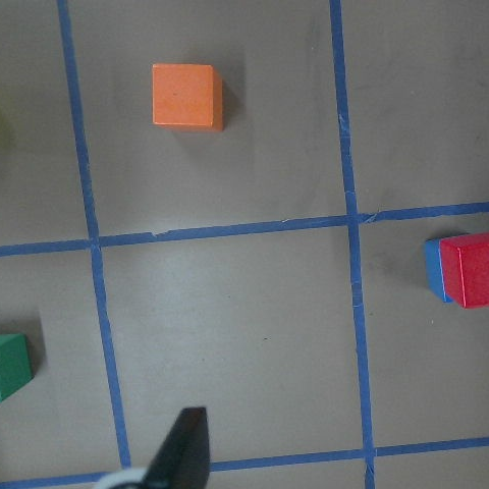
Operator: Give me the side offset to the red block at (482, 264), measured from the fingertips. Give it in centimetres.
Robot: Estimate: 11.6 cm right.
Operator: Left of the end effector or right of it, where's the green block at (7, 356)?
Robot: Easy: left.
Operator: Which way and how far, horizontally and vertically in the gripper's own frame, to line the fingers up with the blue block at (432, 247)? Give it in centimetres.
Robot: Go 9.5 cm right and 2.5 cm up.
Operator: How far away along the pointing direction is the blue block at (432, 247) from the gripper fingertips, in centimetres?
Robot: About 27.4 cm.
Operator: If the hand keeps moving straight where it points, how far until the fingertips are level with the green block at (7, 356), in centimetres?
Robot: 26.1 cm forward.
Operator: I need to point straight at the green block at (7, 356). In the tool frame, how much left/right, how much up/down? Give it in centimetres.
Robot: Go 29.1 cm left and 7.3 cm down.
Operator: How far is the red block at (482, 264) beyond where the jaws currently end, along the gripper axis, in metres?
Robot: The red block at (482, 264) is 0.204 m ahead.
